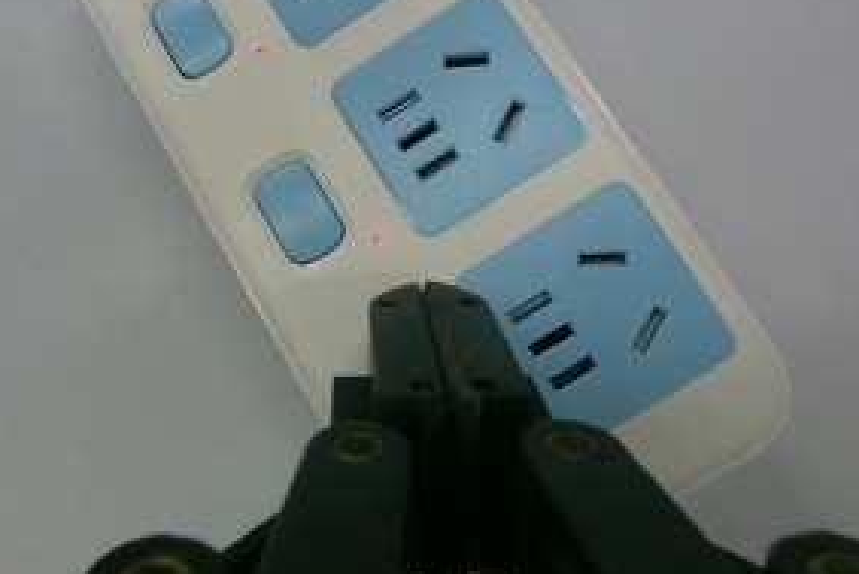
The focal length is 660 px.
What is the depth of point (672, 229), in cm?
10.8
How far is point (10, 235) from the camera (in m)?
0.16
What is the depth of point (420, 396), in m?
0.07
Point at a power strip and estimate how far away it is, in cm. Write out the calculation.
Pixel: (487, 126)
Edges: (252, 296), (578, 68)
Size in pixels = √((578 − 252)² + (296 − 68)²) = 398 px
Physical size ≈ 6.9 cm
Distance from the camera = focal length × physical size ÷ size in pixels = 660 × 6.9 ÷ 398 = 11.4 cm
